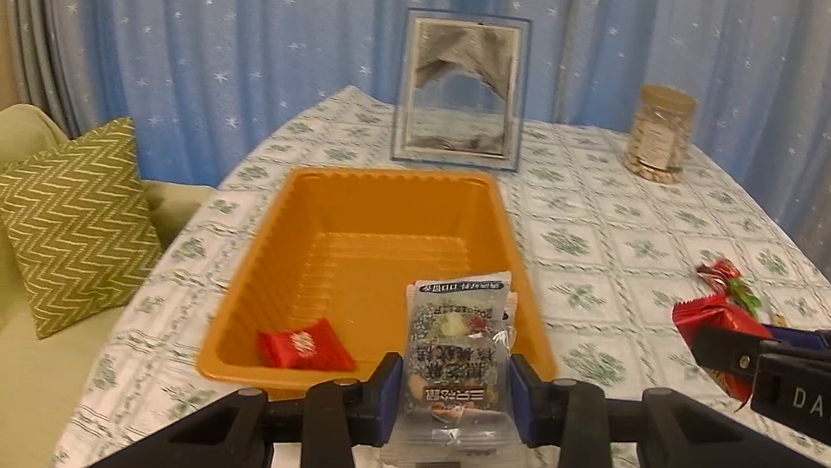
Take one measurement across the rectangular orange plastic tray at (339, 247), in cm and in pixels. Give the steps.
Real size ≈ 21.6 cm
Opposite edges: (229, 288), (524, 266)
Size in the image = sqrt((524 - 229)^2 + (288 - 266)^2) = 296 px
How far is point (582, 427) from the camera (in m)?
0.08
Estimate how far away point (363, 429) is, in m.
0.10
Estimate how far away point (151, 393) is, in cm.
26.1
